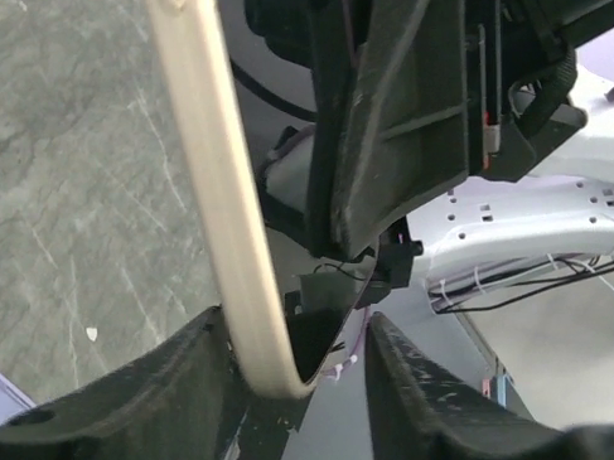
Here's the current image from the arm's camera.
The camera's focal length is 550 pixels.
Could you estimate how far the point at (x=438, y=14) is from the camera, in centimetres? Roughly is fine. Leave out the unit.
17
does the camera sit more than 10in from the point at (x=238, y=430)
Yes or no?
Yes
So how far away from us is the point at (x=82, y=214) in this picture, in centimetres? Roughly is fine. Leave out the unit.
40
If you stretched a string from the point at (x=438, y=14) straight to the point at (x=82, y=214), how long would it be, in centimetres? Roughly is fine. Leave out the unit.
31
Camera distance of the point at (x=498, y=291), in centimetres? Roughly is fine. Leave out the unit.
77
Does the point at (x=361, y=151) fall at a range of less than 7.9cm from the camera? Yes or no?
No
